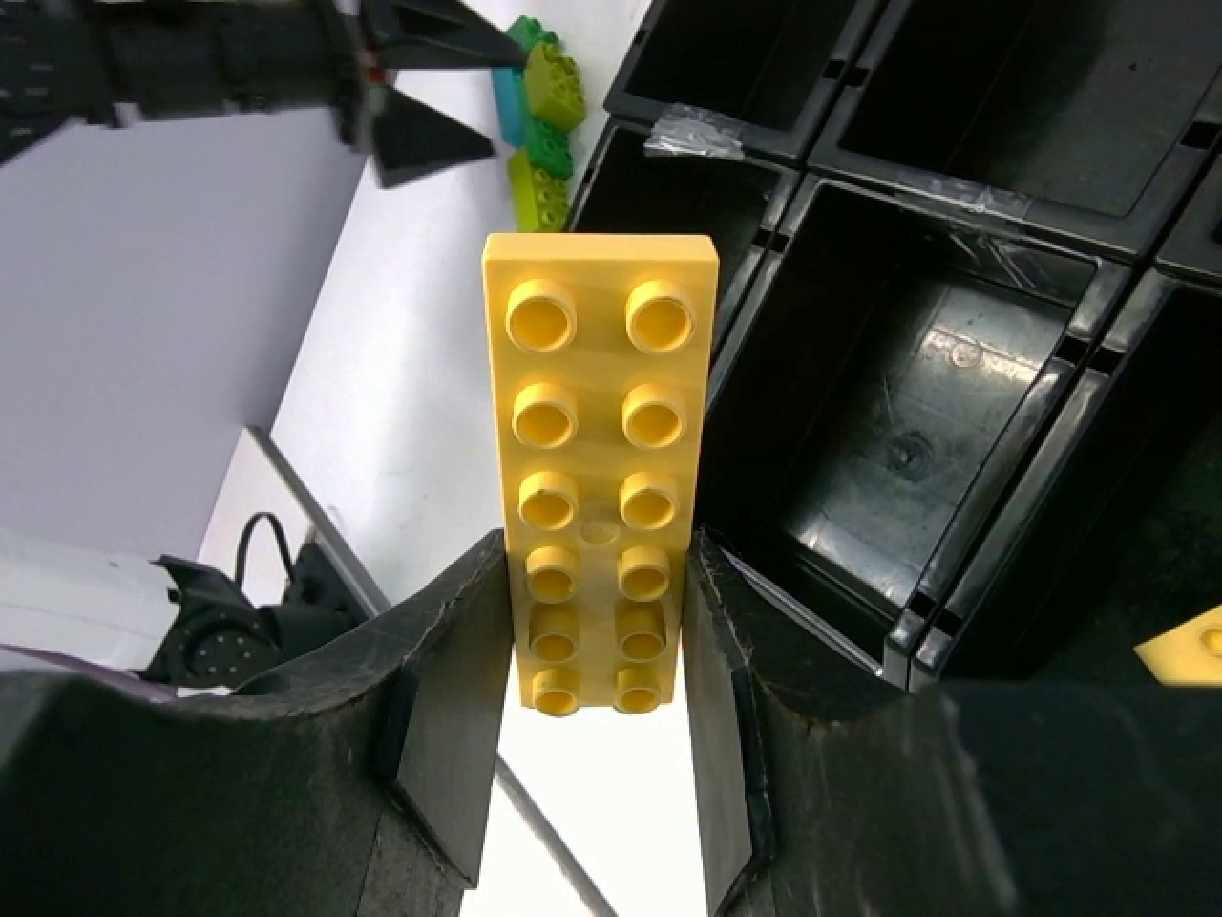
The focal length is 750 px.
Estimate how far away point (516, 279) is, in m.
0.103
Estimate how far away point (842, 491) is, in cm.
33.8
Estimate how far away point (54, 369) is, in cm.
65.2
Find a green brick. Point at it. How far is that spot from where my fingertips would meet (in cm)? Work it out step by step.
Where the fingertips would meet: at (599, 548), depth ~ 14.9 cm
Green brick: at (541, 199), depth ~ 46.3 cm
Ahead = object depth - fingertip depth = 46.3 - 14.9 = 31.4 cm
Right of the fingertips ~ -4.7 cm
Down from the fingertips ~ -17.6 cm
Distance = sqrt(ahead**2 + right**2 + down**2) = sqrt(31.4**2 + (-4.7)**2 + (-17.6)**2) = 36.3 cm
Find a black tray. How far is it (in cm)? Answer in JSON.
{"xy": [1058, 115], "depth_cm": 29.5}
